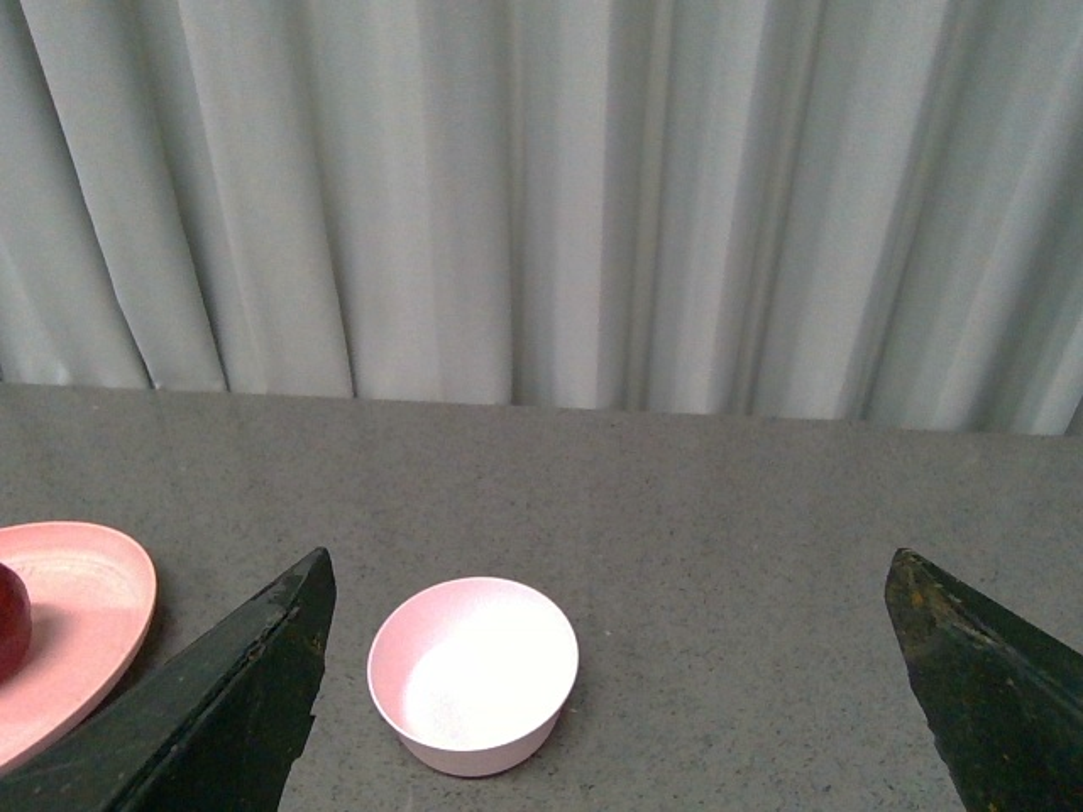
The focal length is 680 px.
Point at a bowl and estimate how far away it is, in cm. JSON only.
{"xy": [476, 675], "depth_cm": 42.8}
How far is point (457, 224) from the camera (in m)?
0.642
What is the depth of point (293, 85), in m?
0.586
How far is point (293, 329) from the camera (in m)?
0.706
